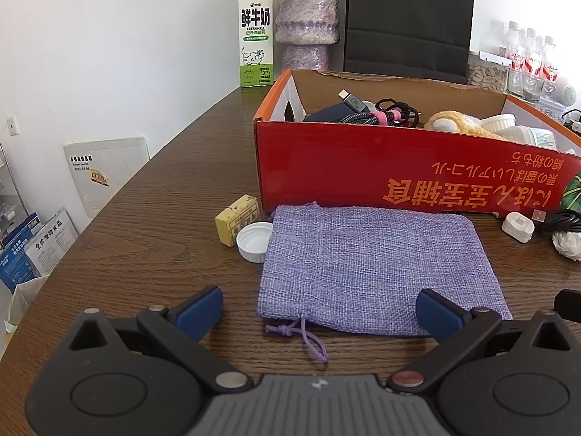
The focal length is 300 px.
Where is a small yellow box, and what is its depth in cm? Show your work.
Pixel: (243, 212)
Edges: (219, 236), (256, 199)
Span in the image = √((256 − 219)² + (236 − 199)²) = 52 px
True span ≈ 3.5 cm
Distance from the camera = focal length × true span / span in the image = 300 × 3.5 / 52 = 20.2 cm
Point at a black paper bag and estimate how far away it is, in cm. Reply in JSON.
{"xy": [409, 2], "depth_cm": 45.8}
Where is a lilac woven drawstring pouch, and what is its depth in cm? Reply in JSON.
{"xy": [339, 268], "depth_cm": 16.2}
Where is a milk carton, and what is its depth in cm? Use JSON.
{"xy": [254, 2], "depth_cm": 48.4}
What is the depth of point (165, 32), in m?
0.588
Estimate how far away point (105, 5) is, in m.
0.517
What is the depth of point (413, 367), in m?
0.064
